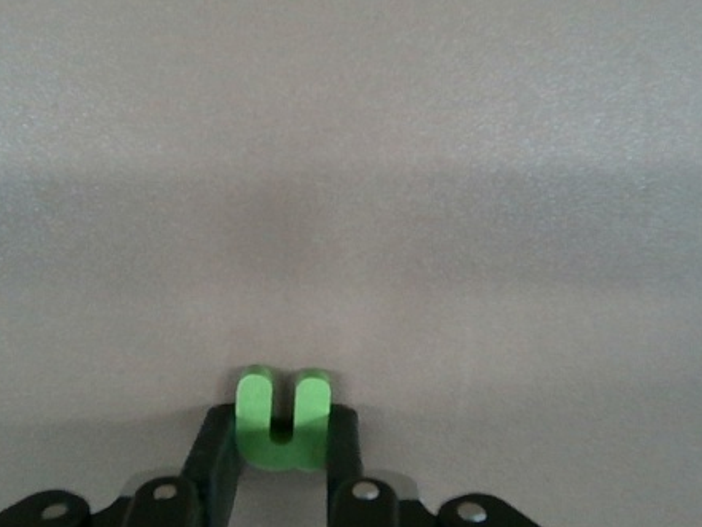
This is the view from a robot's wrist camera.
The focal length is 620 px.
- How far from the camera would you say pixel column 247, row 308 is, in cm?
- Estimated at 15.5 cm.
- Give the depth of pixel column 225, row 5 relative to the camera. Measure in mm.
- Depth: 146 mm.
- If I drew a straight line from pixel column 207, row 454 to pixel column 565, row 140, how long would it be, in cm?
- About 11.4 cm apart.
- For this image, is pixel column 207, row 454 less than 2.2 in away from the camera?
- No
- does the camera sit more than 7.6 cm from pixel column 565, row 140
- Yes
